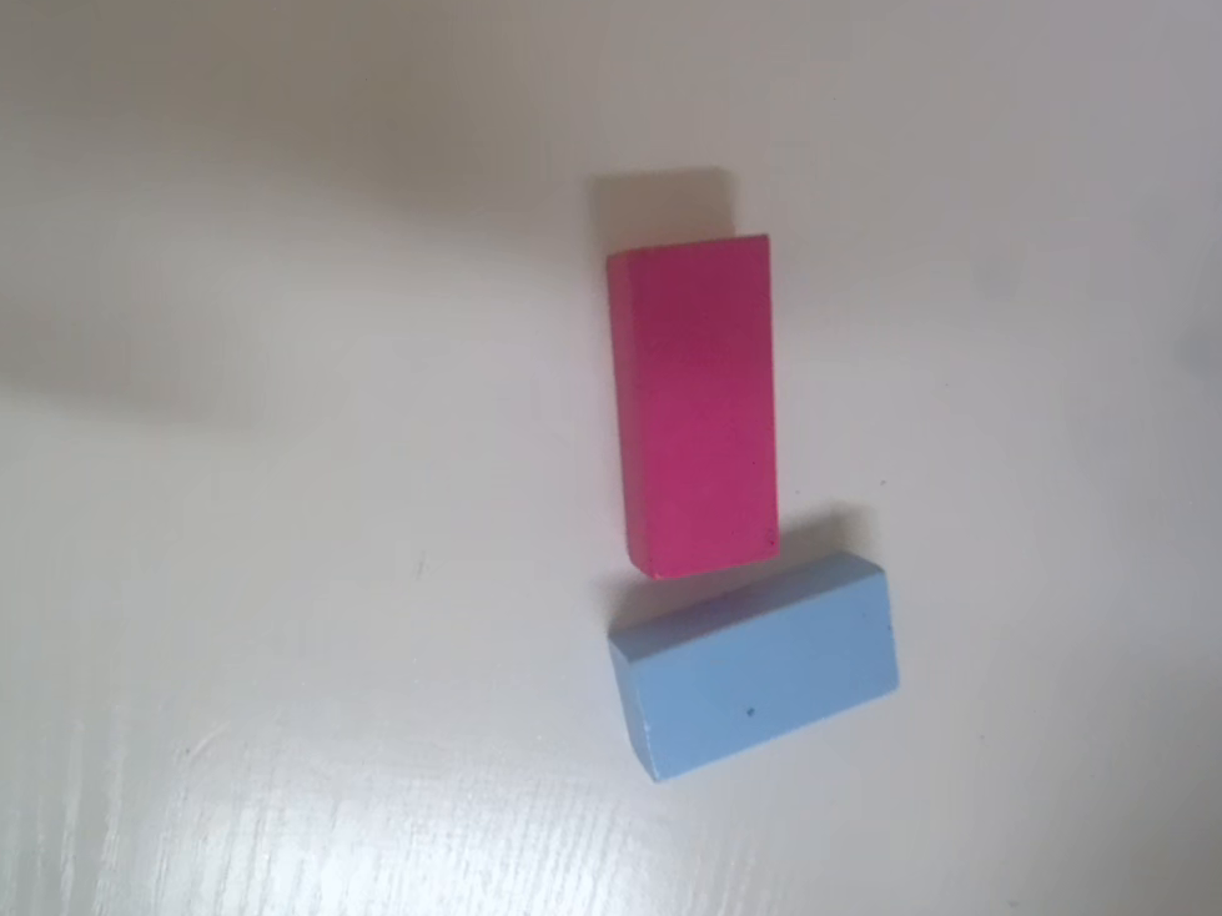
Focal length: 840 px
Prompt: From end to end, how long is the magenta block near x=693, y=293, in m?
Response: My estimate is 0.060 m.

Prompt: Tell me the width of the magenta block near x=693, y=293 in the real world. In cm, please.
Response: It measures about 3.1 cm.

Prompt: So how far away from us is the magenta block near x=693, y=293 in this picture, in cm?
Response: Depth: 15.7 cm.

